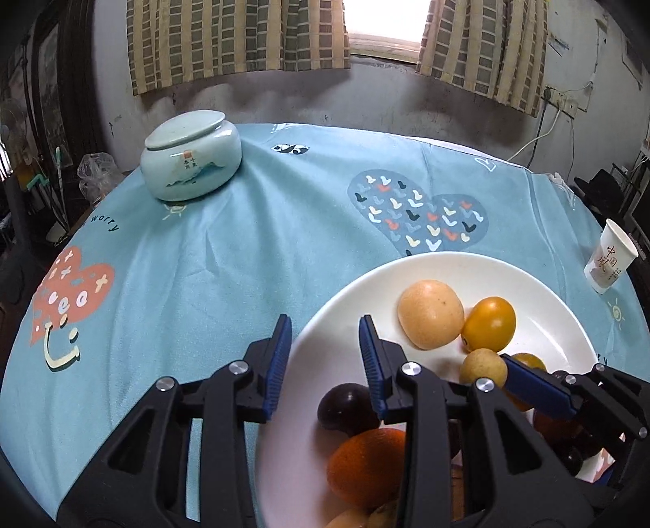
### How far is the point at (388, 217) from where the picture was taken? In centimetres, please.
~24.6 cm

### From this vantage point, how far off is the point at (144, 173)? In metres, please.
~0.231 m

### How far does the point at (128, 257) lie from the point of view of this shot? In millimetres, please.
~196 mm

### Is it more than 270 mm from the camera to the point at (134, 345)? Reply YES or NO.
NO

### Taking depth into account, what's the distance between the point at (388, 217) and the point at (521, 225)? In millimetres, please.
~188 mm

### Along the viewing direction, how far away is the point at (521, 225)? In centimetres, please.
~24.7 cm

